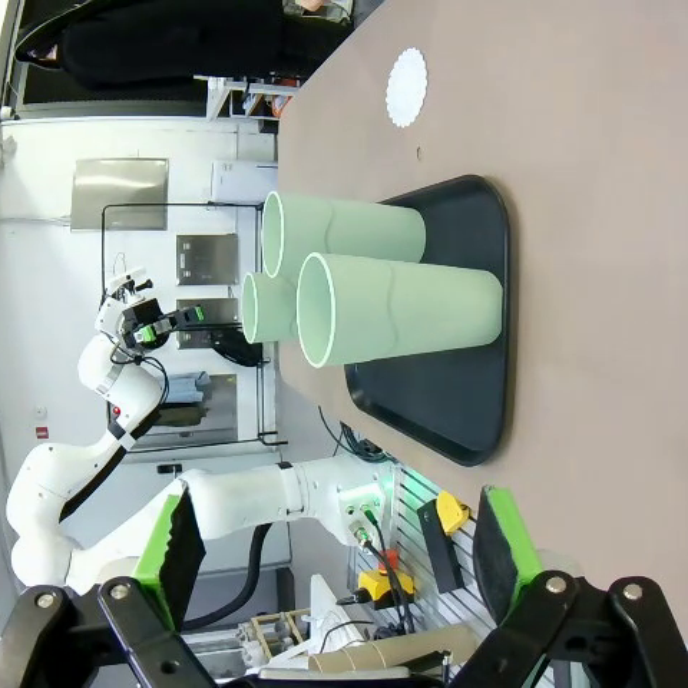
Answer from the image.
### Along whichever side is longest, how long is the cup at (363, 308)?
A) 30.7 in
B) 14.4 in
C) 65.6 in
D) 6.7 in
D

### Can I get the width of the cup at (363, 308)?
A) 1.7 in
B) 2.8 in
B

